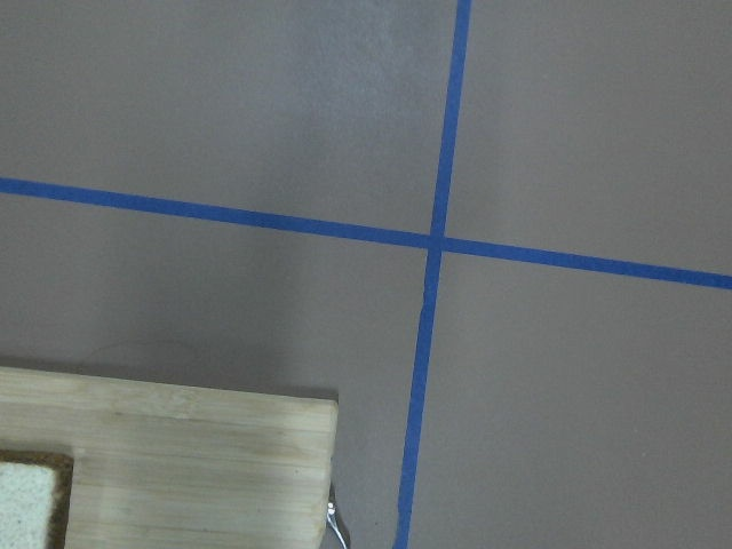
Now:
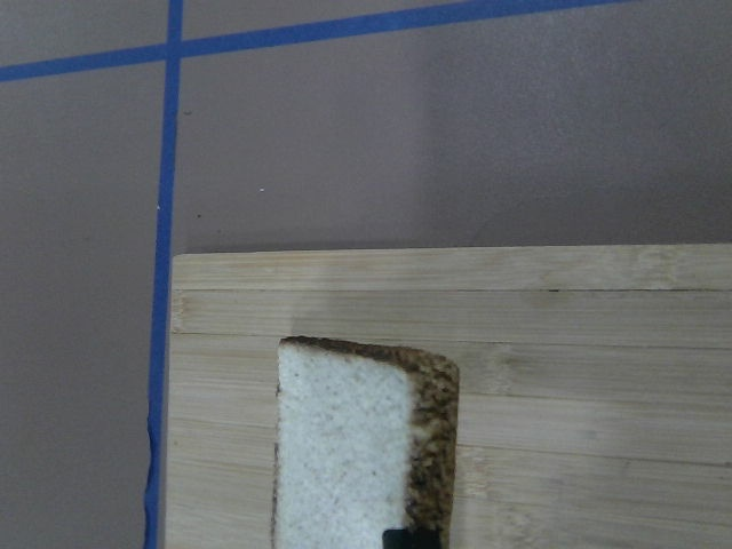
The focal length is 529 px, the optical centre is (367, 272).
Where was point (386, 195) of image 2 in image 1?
[19, 323]
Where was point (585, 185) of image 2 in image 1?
[160, 338]
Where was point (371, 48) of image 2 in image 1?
[23, 207]
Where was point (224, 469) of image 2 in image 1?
out of view
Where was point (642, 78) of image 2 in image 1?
[206, 272]
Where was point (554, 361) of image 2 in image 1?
[111, 461]
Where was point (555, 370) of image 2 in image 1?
[111, 467]
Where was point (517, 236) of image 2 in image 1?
[111, 367]
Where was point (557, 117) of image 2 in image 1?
[150, 287]
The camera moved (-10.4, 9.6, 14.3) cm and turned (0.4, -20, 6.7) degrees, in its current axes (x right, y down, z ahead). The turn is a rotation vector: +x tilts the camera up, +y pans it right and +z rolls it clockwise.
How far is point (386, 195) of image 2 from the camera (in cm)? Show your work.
Match in image 1: (19, 323)
Lens distortion: small
Corrected for the turn = (19, 323) rotated by (-0.4, 20, -6.7) degrees = (248, 344)
Shift in y = 344 - 195 = 149 px
Pixels from centre = 344 - 272 = 72 px
Depth = (focal length * move down - pixels from centre * move ahead) / shift = (529 * 9.6 - 72 * 14.3) / 149 = (5078.4 - 1029.6) / 149 = 4048.8 / 149 = 27.2 cm
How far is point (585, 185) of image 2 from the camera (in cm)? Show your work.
Match in image 1: (160, 338)
Lens distortion: small
Corrected for the turn = (160, 338) rotated by (-0.4, 20, -6.7) degrees = (362, 349)
Shift in x = 362 - 585 = -223 px
Pixels from centre = 362 - 367 = -5 px
Depth = (focal length * move right - pixels from centre * move ahead) / shift = (529 * (-10.4) - (-5) * 14.3) / (-223) = (-5501.6 - (-71.5)) / (-223) = -5430.1 / (-223) = 24.4 cm
